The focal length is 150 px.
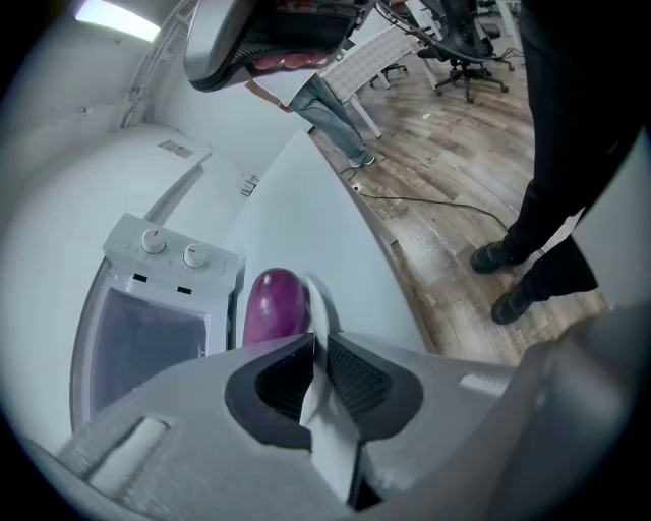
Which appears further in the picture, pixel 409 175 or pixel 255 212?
pixel 409 175

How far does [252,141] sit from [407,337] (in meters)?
3.590

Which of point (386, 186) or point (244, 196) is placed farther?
point (244, 196)

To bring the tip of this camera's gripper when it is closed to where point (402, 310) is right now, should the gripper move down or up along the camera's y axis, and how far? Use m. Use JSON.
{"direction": "up", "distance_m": 0.020}

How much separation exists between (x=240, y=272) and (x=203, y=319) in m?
0.123

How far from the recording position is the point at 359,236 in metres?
0.125

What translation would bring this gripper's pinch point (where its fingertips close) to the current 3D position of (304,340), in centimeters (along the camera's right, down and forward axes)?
(-2.0, 0.3, -1.4)

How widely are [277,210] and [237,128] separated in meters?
3.353

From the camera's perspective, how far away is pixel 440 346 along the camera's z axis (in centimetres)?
55.3

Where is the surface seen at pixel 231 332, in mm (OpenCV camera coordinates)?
(-177, 146, 253)

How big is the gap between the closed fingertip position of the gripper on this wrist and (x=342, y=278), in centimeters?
4.0

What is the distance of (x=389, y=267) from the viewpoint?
0.329 ft

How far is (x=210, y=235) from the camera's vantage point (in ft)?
5.140

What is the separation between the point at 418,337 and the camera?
0.073 meters

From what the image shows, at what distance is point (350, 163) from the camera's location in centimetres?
135.0

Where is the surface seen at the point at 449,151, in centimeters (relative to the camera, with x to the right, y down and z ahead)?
(87.2, -73.3, 75.4)

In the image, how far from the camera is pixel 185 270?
0.204m

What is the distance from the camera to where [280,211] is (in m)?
0.263

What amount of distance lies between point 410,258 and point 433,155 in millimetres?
797

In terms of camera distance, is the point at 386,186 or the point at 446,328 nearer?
the point at 446,328

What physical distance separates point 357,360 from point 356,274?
61mm

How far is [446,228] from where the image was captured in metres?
0.695

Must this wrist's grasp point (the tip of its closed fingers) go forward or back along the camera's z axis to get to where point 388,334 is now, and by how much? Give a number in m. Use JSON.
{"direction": "back", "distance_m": 0.024}

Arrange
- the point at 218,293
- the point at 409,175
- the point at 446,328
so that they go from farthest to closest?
1. the point at 409,175
2. the point at 446,328
3. the point at 218,293

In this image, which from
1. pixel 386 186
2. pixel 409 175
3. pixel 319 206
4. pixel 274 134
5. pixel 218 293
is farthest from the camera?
pixel 274 134

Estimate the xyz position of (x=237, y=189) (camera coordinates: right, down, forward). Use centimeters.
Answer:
(-152.7, -120.2, 241.1)

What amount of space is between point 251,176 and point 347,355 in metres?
3.712
